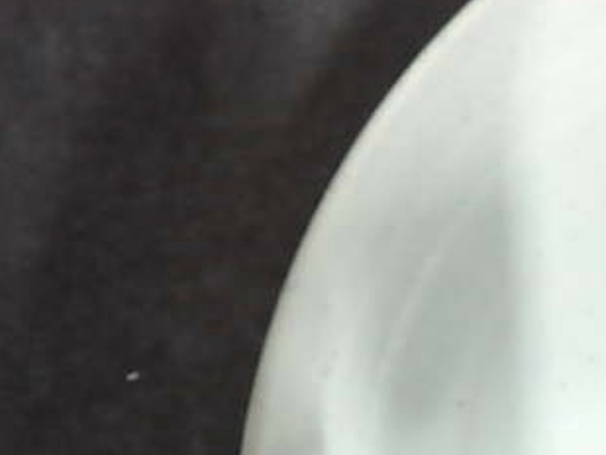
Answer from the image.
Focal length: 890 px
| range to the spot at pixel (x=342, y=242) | 0.13 m |
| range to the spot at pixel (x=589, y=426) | 0.16 m |
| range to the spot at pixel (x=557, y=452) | 0.15 m |
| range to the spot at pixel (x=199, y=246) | 0.14 m |
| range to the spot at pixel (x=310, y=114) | 0.15 m |
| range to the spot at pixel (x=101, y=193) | 0.14 m |
